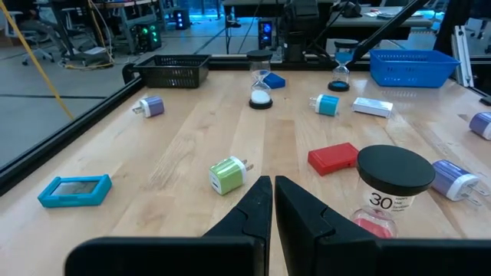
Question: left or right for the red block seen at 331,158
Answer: right

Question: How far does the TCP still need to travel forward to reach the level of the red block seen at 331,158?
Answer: ~18.4 centimeters

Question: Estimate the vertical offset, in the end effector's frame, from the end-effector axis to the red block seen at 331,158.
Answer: down by 6.9 centimeters

